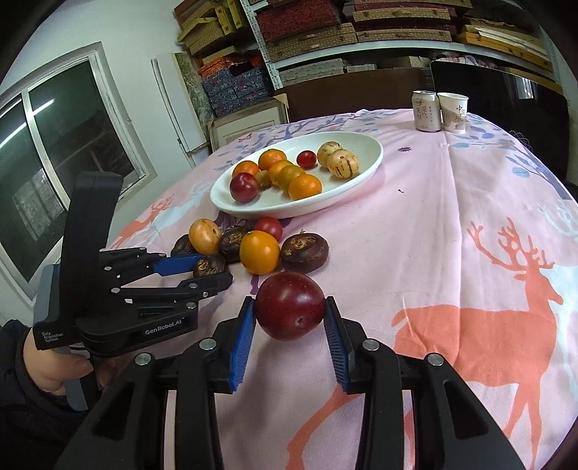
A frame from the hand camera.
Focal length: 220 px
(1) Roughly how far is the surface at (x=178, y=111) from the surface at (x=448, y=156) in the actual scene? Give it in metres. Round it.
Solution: ~1.63 metres
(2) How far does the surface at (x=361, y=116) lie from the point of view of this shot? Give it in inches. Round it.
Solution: ~21 inches
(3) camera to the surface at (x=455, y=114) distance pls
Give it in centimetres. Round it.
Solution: ~30 centimetres
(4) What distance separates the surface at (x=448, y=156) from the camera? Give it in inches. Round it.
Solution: ~10 inches
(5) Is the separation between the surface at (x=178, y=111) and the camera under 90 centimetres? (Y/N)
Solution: N
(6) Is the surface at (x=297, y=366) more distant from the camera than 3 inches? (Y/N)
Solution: Y
